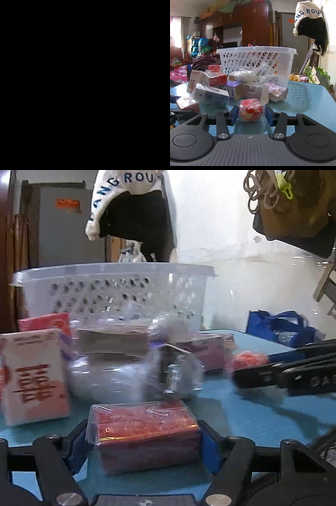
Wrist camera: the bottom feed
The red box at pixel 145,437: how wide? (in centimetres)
3.7 cm.

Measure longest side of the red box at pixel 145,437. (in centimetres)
5.5 cm.

